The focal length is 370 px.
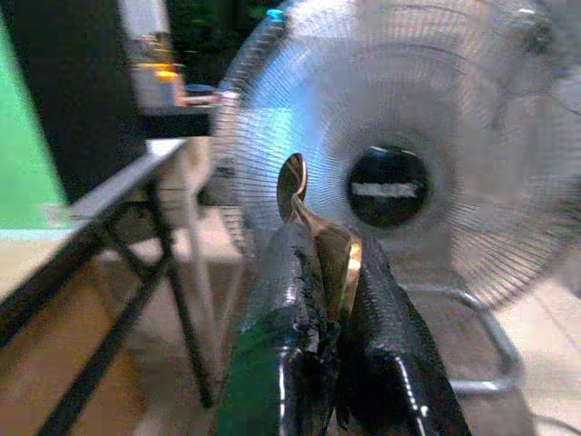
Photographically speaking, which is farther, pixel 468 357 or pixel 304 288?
pixel 468 357

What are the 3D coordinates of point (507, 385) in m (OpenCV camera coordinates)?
(0.259, 0.205, 0.438)

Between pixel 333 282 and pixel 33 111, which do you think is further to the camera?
pixel 33 111

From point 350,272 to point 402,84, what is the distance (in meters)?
0.316

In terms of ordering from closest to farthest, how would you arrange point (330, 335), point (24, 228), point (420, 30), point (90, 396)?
1. point (330, 335)
2. point (420, 30)
3. point (24, 228)
4. point (90, 396)

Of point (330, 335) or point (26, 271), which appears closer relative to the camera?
point (330, 335)

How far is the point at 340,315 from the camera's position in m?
0.067

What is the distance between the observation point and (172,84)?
2.769 feet

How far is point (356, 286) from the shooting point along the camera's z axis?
68 millimetres

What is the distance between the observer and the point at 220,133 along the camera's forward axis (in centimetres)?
43.8

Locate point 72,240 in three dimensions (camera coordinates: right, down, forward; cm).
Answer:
(-24.0, 2.9, 40.0)

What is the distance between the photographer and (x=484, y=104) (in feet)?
1.091

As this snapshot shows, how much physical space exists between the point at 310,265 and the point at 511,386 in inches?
19.31

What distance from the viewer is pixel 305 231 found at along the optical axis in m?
0.084

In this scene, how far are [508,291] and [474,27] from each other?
0.261m

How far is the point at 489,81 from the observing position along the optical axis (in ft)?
1.078

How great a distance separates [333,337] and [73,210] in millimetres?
437

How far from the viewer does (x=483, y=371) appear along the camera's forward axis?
45.9 centimetres

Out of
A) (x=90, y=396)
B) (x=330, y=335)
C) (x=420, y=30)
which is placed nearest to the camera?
(x=330, y=335)

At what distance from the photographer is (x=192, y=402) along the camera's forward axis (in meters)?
0.895

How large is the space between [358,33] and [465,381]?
0.420 meters

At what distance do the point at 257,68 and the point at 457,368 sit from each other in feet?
1.442

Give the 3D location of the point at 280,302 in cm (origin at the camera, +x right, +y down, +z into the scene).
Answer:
(-0.2, 1.5, 6.1)
